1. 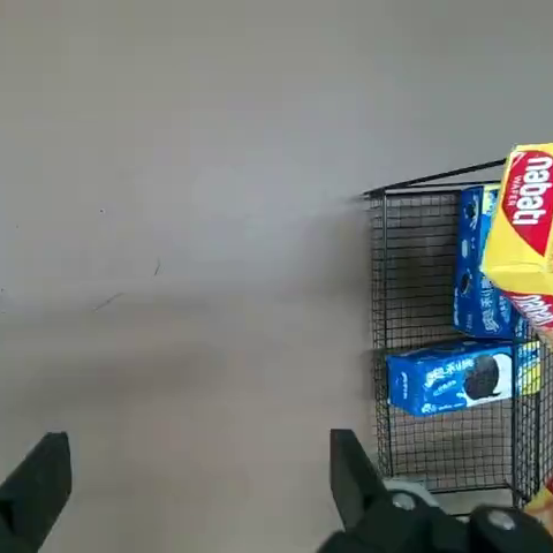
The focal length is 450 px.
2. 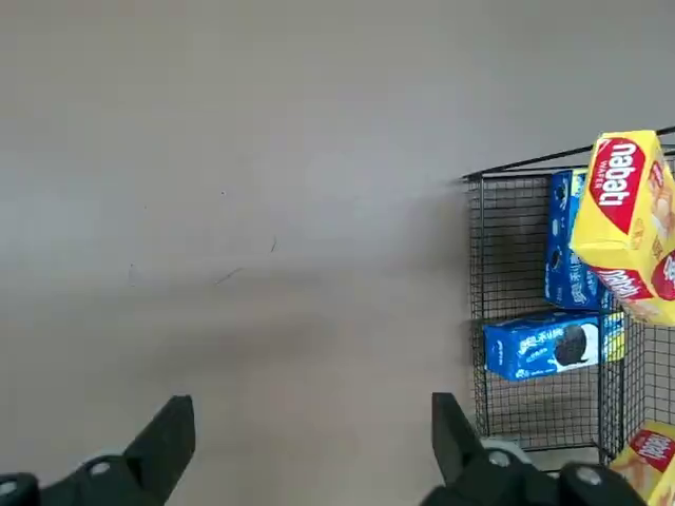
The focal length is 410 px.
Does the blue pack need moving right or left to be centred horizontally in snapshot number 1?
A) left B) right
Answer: A
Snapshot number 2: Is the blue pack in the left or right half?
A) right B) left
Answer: A
